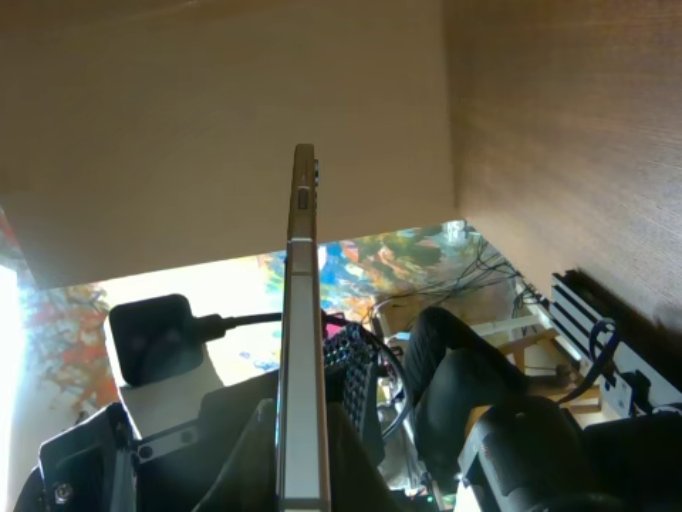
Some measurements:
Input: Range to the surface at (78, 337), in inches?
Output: Depth: 105.2 inches.
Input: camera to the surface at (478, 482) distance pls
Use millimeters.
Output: Somewhere near 299 millimeters.
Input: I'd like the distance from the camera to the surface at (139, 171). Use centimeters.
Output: About 76.4 centimeters.
